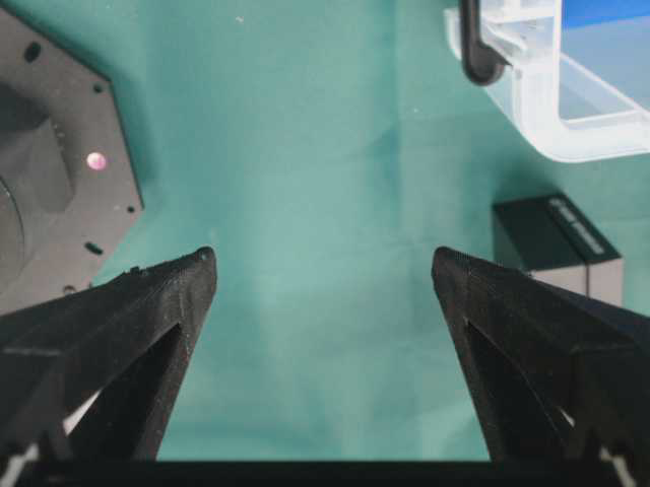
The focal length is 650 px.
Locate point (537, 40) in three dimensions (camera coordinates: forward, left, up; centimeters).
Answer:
(23.6, -8.2, 7.3)

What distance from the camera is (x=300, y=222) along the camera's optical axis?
0.44 meters

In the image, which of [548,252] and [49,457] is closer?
[49,457]

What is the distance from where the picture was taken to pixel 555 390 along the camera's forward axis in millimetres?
92

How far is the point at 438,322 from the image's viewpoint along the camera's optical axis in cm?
48.2

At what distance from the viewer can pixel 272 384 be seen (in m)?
0.51

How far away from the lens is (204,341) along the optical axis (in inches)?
19.05

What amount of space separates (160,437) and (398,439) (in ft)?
1.42

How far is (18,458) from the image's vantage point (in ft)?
0.28

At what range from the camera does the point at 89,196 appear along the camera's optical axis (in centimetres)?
42.0

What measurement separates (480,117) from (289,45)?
0.13m

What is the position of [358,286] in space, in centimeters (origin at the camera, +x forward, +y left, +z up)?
(46.4, -3.1, -3.5)

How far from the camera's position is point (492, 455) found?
125 millimetres

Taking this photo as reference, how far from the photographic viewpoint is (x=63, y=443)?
9.4 centimetres

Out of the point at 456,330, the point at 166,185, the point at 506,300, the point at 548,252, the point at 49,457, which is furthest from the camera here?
the point at 166,185

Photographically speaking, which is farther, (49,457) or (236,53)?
(236,53)

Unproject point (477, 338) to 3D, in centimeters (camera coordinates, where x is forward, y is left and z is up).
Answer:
(13.8, -3.5, -2.1)

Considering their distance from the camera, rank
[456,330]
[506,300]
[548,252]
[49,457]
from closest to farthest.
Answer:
1. [49,457]
2. [506,300]
3. [456,330]
4. [548,252]

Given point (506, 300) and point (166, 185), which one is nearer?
point (506, 300)

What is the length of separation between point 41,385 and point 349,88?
0.33 m

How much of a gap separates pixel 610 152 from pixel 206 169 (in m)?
0.25

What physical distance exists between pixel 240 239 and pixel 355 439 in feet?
0.69

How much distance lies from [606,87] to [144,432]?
0.25 metres
